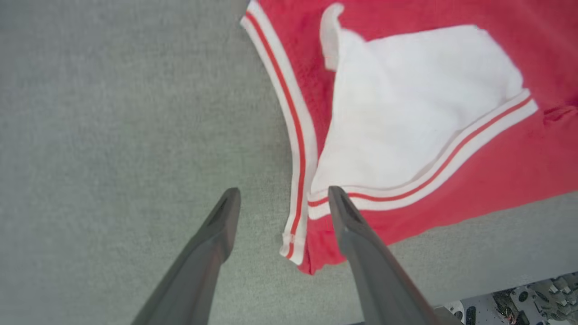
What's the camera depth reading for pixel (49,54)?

12.8 cm.

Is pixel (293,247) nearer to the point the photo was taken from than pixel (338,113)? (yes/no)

No.

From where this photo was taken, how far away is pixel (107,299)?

15.4 cm.

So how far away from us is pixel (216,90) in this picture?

13.5 cm.

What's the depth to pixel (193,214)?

14.5 cm.

